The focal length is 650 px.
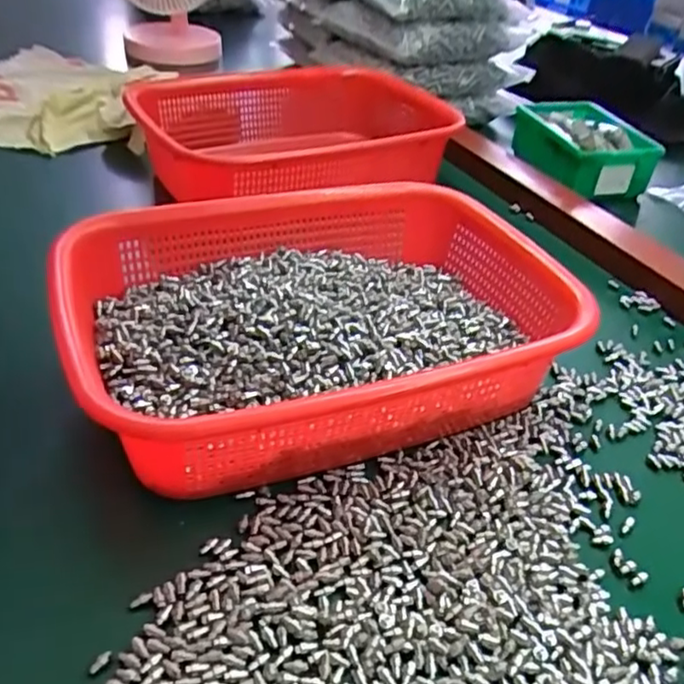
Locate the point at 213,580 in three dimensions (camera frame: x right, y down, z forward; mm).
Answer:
(-58, 107, 289)

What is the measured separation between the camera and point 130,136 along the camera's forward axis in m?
0.67

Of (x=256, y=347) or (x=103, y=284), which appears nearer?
(x=256, y=347)

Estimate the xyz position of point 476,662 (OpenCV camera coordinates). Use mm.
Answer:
(56, 134, 266)

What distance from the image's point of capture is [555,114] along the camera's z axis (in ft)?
2.39

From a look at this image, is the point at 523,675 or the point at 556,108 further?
the point at 556,108

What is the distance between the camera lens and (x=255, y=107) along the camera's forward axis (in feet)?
2.32

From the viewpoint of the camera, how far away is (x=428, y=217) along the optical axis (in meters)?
0.48

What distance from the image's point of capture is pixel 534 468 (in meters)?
0.36

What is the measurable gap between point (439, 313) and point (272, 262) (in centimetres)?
11.8

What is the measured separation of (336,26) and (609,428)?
2.154 ft

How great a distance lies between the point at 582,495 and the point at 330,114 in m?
0.55

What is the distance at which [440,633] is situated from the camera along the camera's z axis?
27.5cm

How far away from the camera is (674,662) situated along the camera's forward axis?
275 millimetres

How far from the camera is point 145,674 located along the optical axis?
0.836 ft

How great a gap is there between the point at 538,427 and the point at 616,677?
150mm

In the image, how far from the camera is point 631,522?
1.102 feet

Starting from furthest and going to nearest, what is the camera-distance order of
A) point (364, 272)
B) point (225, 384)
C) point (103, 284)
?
point (364, 272) > point (103, 284) > point (225, 384)

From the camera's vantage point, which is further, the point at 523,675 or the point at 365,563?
the point at 365,563

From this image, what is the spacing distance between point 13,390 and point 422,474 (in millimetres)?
239

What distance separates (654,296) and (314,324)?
0.30 meters

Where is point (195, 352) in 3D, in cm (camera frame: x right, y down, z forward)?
(-8.2, 0.6, 36.3)

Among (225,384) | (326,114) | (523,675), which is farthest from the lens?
(326,114)
